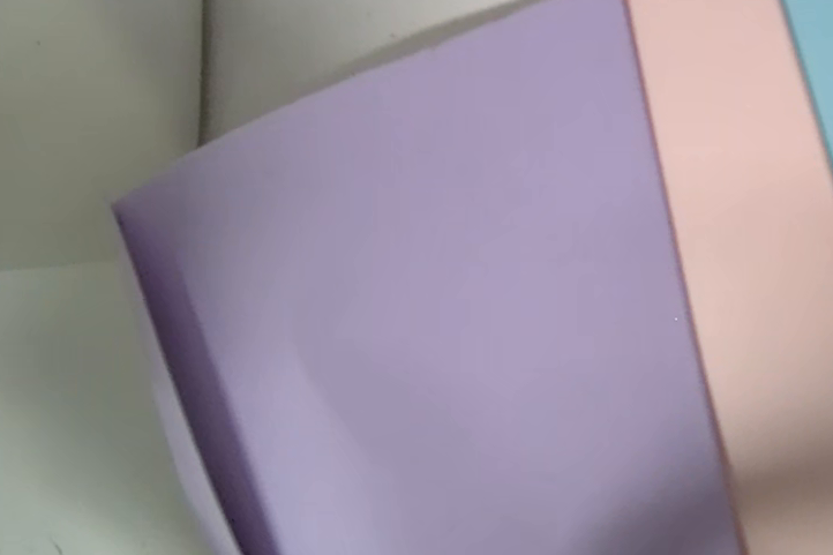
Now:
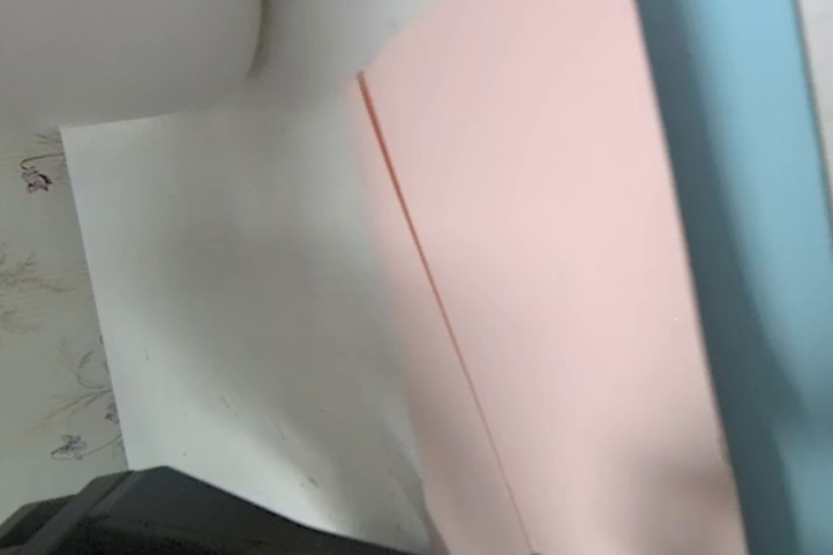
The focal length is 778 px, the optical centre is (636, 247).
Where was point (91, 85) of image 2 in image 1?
[0, 239]
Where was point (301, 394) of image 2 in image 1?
out of view
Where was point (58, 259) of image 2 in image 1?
out of view
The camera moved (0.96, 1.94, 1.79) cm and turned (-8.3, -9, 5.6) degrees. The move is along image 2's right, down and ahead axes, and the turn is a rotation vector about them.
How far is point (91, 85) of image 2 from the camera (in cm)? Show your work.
Match in image 1: (0, 239)
Lens distortion: small, but non-square pixels can throw off triangulation
Depth by eye ≈ 18.4 cm
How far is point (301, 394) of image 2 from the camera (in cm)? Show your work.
Match in image 1: out of view, so can't triangulate
Depth by eye ≈ 24.4 cm
